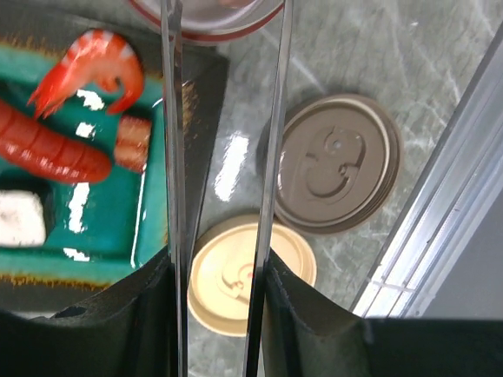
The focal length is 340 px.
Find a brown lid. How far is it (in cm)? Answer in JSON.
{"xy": [333, 166], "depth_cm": 28.2}
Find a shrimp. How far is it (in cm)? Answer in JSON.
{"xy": [90, 70], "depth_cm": 19.9}
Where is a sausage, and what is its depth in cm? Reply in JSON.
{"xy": [29, 134], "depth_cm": 20.0}
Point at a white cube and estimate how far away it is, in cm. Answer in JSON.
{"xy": [7, 218], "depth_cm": 21.5}
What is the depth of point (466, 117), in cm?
29.4
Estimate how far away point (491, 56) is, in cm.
27.6
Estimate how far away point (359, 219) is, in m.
0.299
